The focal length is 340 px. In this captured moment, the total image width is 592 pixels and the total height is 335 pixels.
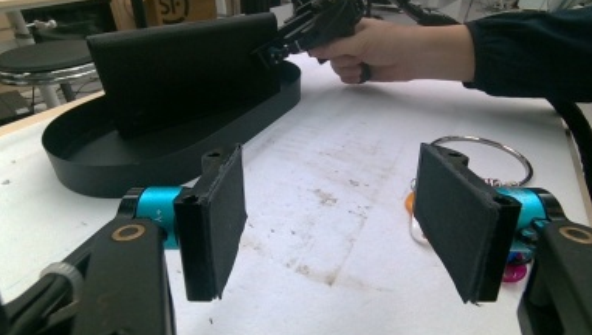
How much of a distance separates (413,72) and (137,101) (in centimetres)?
30.3

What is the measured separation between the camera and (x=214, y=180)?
85 mm

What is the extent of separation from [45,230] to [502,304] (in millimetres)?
292

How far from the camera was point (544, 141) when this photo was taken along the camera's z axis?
0.328 meters

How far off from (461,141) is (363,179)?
0.124 metres

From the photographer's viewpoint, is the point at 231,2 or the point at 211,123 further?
the point at 231,2

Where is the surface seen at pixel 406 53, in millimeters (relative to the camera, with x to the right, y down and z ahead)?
(125, -129, 377)

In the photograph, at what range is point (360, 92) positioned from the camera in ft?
1.435

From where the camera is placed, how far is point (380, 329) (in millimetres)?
171

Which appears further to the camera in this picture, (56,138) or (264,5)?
(264,5)

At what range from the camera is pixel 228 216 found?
91 millimetres

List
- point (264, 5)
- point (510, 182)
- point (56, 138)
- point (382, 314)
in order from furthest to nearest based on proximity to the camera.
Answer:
point (264, 5), point (56, 138), point (510, 182), point (382, 314)

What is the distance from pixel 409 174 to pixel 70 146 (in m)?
0.313

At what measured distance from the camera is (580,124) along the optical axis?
372mm

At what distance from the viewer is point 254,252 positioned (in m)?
0.215

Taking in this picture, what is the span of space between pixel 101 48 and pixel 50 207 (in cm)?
13.3

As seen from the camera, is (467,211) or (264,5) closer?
(467,211)

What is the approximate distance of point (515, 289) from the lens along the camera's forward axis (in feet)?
0.622

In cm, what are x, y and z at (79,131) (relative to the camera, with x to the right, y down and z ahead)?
(-21.3, -3.6, 33.3)

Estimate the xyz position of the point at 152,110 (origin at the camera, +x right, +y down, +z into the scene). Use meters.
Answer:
(-0.142, -0.056, 0.334)

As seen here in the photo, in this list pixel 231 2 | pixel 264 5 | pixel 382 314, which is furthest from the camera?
pixel 231 2

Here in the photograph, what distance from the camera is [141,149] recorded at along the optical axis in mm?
318

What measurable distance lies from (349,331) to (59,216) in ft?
0.709
